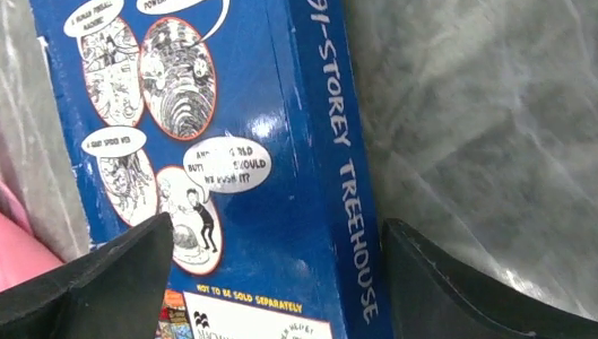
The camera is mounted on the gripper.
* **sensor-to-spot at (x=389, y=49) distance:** 14 cm.
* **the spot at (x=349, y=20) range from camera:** 15 cm.
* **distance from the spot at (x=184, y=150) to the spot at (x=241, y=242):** 3 cm.
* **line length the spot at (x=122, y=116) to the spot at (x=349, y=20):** 9 cm.
